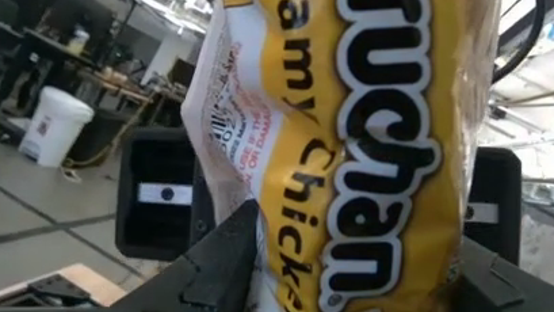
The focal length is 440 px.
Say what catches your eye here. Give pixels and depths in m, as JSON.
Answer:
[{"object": "yellow packet", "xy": [316, 281], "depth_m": 0.067}]

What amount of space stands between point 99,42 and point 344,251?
15.253 ft

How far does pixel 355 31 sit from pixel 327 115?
0.01 meters

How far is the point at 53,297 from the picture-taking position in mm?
577

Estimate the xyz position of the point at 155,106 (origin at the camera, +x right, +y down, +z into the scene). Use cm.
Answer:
(-142.4, -58.1, 515.1)

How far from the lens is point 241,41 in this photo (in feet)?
0.25

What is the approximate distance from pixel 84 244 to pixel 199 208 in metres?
2.90

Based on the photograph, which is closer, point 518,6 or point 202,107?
point 202,107

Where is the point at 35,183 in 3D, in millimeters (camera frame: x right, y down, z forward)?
(-1775, 203, 3261)

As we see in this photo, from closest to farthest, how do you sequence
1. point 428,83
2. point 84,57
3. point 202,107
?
point 428,83
point 202,107
point 84,57

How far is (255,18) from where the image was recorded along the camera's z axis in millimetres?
72

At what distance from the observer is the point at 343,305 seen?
0.07 m

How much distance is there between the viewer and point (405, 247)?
6.5cm

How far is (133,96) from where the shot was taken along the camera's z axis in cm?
475.0

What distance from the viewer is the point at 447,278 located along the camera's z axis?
0.224ft

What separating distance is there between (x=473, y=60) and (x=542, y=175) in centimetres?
546.0

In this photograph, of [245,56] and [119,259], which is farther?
[119,259]

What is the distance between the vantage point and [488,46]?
0.230 feet
